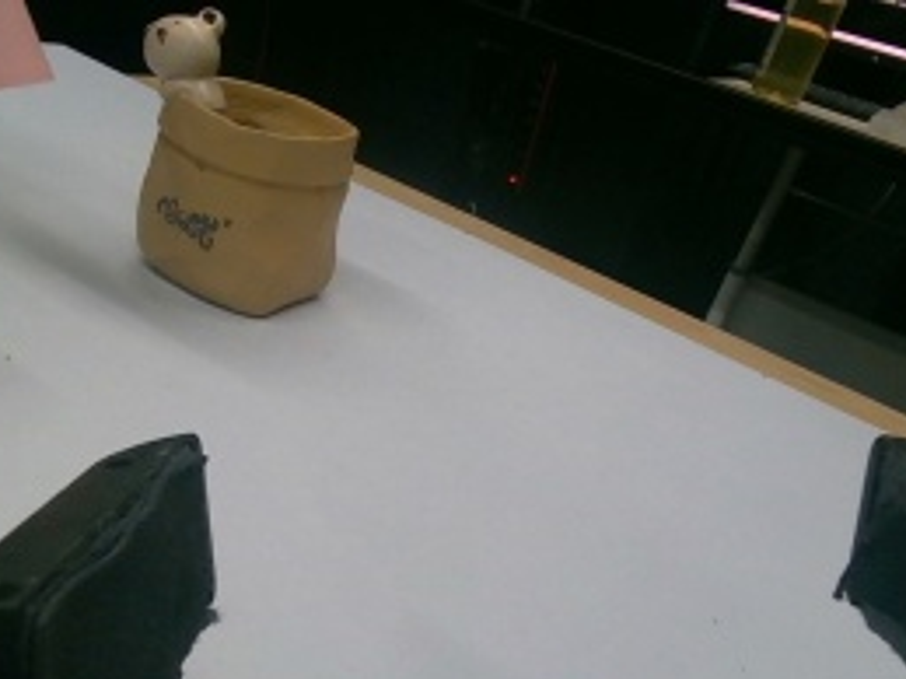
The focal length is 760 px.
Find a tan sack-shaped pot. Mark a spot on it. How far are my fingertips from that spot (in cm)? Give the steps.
Where the fingertips would meet: pixel (523, 464), depth ≈ 11.2 cm
Tan sack-shaped pot: pixel (246, 208), depth ≈ 29.3 cm
Forward = object depth - fingertip depth = 29.3 - 11.2 = 18.1 cm
Right of the fingertips ≈ -9.2 cm
Down from the fingertips ≈ -8.8 cm
Straight-line distance = √(forward² + right² + down²) = √(18.1² + (-9.2)² + (-8.8)²) = 22.1 cm
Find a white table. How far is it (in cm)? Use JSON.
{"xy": [512, 526], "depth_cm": 24.7}
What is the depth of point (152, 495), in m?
0.077
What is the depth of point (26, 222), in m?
0.338
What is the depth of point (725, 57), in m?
1.472
